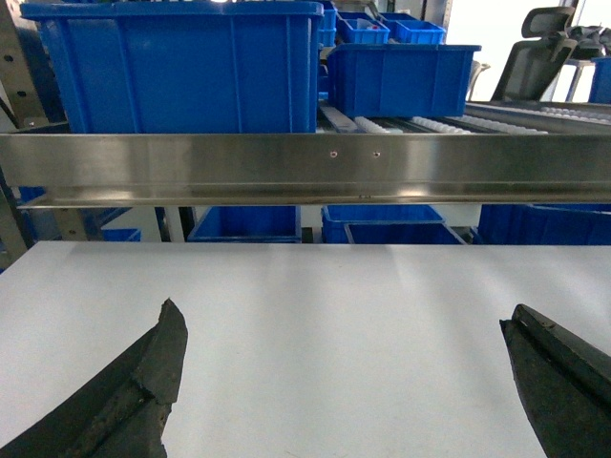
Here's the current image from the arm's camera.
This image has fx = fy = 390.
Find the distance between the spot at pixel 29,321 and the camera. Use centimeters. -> Close to 47.0 centimeters.
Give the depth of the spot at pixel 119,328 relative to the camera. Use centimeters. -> About 45.9 centimeters.
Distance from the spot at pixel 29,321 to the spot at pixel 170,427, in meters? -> Just about 0.255 meters.
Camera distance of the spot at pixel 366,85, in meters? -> The spot at pixel 366,85 sits about 0.961 meters away.
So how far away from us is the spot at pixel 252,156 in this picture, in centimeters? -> The depth is 51.2 centimeters.
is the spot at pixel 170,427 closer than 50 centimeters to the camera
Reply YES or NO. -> YES
